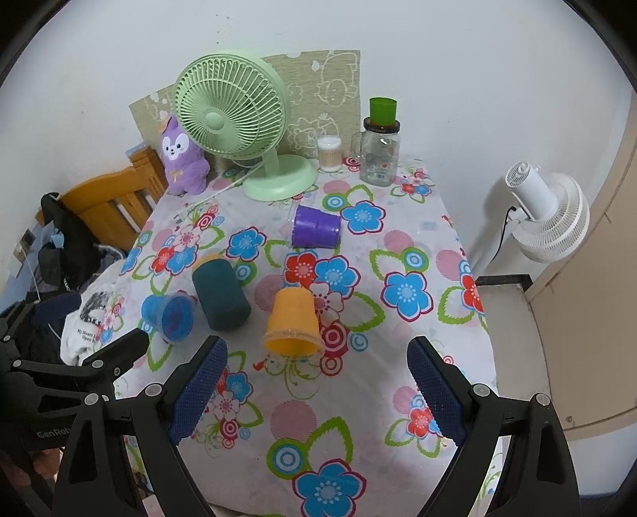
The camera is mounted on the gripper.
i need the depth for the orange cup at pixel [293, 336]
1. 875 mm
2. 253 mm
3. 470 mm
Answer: 2
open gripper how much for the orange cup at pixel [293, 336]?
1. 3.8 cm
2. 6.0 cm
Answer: 2
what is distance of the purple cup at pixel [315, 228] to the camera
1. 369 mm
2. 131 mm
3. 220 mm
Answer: 1
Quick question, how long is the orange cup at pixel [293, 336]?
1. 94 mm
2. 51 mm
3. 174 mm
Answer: 1
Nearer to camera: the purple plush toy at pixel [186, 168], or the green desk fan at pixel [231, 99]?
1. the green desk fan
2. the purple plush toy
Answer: 1
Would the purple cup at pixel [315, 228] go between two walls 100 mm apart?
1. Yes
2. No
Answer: 1
